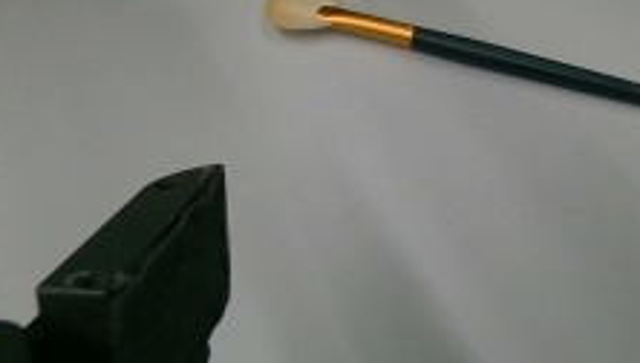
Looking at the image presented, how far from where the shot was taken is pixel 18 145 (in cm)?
21.2

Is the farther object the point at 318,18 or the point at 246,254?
the point at 318,18

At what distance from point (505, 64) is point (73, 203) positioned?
0.455ft

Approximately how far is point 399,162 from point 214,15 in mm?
93

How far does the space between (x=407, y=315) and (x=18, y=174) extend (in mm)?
130

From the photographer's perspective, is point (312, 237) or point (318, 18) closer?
point (312, 237)

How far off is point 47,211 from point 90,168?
0.018 meters

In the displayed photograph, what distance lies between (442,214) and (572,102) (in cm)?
5.5

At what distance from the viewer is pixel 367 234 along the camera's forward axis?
17.4 centimetres

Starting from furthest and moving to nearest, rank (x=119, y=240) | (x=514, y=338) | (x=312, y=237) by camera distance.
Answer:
(x=312, y=237) > (x=514, y=338) > (x=119, y=240)

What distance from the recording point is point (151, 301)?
7.7 centimetres

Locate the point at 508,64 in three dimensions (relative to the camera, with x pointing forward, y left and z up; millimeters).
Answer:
(190, -59, 37)

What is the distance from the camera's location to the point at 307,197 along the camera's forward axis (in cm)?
18.4

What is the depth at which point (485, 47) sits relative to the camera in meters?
0.193

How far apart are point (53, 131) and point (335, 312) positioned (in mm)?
114

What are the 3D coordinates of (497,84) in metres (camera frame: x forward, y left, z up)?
(0.192, -0.056, 0.030)

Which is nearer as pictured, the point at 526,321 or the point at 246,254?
the point at 526,321

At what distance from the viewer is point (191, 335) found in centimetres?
8.8

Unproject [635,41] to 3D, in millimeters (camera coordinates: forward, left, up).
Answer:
(190, -102, 45)

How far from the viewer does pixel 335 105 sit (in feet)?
0.650

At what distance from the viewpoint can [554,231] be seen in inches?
6.47

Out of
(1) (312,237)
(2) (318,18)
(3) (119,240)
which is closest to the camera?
(3) (119,240)

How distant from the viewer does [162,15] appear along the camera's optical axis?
0.232 metres
